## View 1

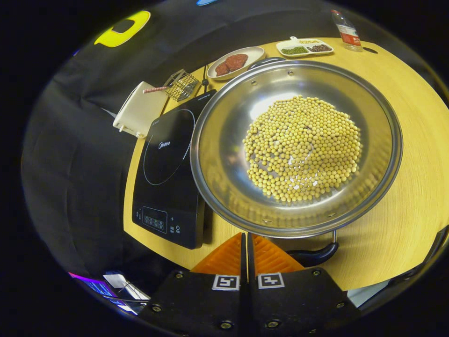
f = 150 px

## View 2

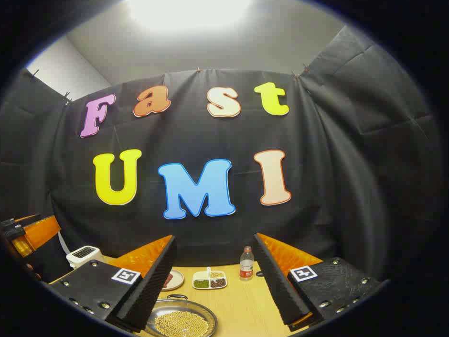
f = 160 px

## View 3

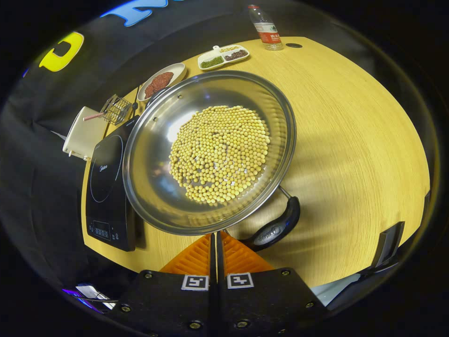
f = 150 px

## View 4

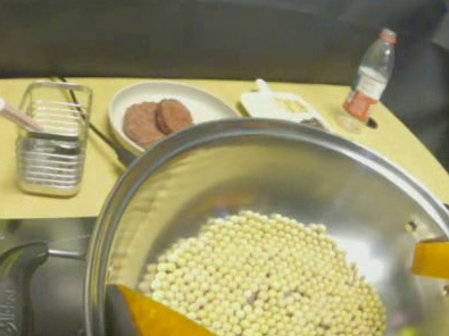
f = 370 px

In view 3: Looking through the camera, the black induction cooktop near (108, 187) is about 10 inches away.
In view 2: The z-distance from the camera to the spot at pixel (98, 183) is 24 inches.
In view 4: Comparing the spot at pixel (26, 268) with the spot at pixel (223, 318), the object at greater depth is the spot at pixel (223, 318).
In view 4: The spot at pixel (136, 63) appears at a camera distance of 24 inches.
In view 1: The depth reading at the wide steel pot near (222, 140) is 9 inches.
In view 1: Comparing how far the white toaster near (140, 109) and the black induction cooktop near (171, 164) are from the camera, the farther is the white toaster.
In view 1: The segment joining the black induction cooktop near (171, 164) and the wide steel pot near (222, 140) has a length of 5 inches.
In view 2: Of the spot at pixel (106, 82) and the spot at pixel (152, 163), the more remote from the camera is the spot at pixel (106, 82).
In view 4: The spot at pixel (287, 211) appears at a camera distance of 11 inches.
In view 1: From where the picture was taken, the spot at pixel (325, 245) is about 5 inches away.
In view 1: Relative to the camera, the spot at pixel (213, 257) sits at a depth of 4 inches.
